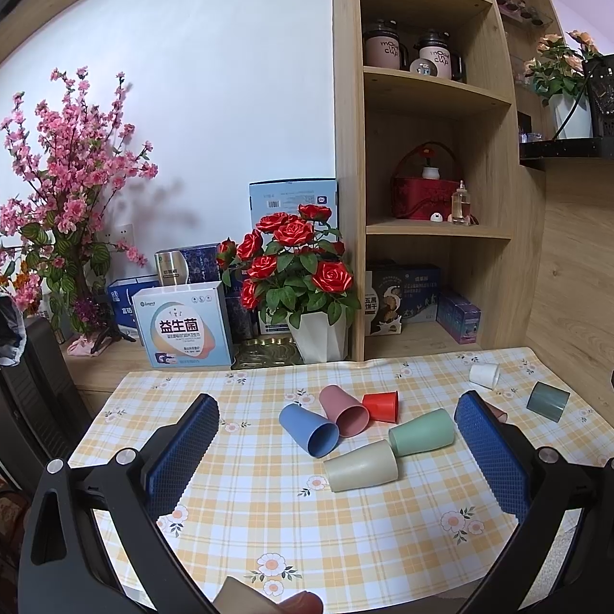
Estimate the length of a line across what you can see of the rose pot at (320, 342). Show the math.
Physical size ~ 13.1 cm
Edge pixels: (294, 339), (346, 335)
Size in the image = sqrt((346 - 294)**2 + (339 - 335)**2) = 52 px
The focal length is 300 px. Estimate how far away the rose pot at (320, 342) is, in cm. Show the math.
Distance = focal length * physical size / size in the image = 300 * 13.1 / 52 = 75.6 cm
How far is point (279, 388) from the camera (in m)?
0.68
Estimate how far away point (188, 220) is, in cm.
91.9
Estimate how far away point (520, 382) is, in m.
0.65
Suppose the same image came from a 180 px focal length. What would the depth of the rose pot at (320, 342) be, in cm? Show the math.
Distance = focal length * physical size / size in the image = 180 * 13.1 / 52 = 45.3 cm
